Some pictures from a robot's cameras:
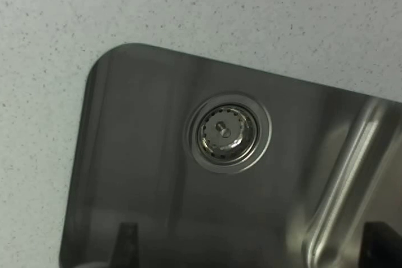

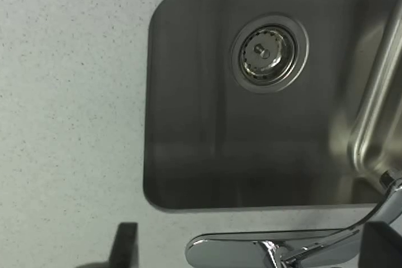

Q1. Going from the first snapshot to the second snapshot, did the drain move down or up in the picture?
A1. Up.

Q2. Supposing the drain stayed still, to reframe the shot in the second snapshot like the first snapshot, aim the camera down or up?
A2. Up.

